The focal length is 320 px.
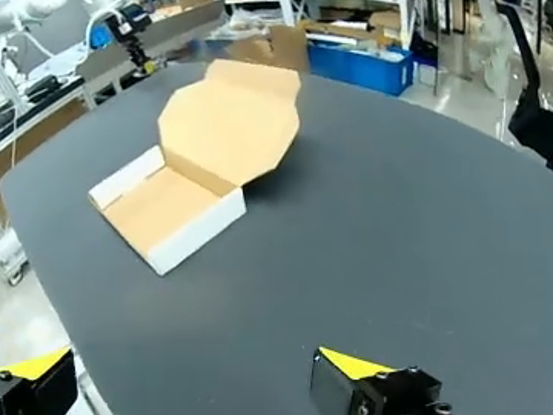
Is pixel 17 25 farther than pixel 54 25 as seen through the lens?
No

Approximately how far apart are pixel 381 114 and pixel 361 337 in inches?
17.01

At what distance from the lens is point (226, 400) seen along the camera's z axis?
0.819 feet

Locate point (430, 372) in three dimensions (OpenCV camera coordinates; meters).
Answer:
(0.155, 0.144, 0.252)

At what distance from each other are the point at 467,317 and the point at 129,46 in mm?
867

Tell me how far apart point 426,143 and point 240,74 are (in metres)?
0.321

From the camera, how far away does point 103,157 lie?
0.583 m

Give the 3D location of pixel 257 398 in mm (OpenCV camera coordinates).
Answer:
(-9, 167, 250)

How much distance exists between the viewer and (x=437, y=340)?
10.79 inches

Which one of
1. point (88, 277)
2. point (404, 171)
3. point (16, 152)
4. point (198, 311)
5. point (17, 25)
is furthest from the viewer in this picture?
point (16, 152)

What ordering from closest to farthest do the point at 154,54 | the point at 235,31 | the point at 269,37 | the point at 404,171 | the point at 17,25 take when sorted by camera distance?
1. the point at 404,171
2. the point at 17,25
3. the point at 154,54
4. the point at 269,37
5. the point at 235,31

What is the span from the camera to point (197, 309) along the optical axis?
12.65 inches

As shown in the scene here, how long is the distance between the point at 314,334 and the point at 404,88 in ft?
8.174

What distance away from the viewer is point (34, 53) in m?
2.070

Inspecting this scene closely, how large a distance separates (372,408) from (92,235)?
0.457m

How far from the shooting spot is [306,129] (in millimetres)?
558

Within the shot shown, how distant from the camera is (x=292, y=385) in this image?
25.8 centimetres

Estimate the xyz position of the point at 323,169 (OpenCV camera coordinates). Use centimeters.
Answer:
(7.0, -5.5, 47.1)

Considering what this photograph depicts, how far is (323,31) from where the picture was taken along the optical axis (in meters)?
2.573

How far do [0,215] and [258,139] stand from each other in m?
1.678

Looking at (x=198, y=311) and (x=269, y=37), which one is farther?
(x=269, y=37)

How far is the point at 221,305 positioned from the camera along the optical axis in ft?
1.062

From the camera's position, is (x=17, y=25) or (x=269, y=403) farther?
(x=17, y=25)
